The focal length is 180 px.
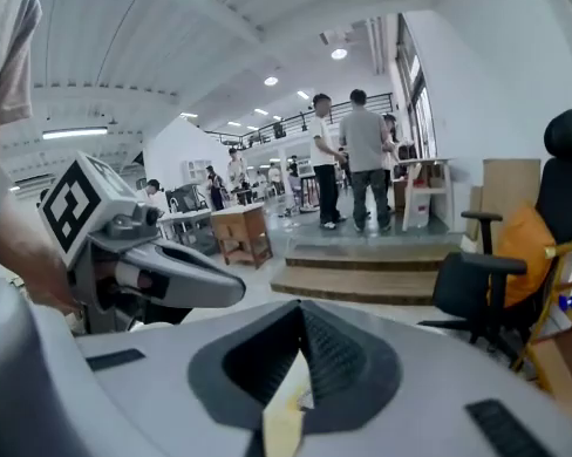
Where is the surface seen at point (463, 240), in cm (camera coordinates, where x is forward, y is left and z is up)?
(120.9, -167.7, -15.7)

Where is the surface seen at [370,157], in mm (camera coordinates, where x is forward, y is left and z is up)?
(1603, -870, 729)

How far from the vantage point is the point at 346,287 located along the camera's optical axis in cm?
136.8

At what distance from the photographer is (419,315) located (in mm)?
962

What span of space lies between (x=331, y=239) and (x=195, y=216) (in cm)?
206.0

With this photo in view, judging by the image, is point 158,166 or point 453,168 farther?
point 158,166

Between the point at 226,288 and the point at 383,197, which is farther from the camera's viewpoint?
the point at 383,197

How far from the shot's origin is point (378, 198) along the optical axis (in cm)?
173.0

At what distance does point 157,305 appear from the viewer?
13.2 cm

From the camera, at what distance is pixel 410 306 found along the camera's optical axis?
1.06 metres

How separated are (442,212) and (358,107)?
1.58 meters

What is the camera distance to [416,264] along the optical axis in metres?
1.27

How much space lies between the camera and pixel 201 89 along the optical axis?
2.12m

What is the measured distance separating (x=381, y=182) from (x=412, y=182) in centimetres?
31.9

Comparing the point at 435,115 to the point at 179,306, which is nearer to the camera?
the point at 179,306

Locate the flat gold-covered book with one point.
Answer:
[281,428]

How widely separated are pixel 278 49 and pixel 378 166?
5.990 feet

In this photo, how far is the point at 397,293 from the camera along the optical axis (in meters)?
1.13
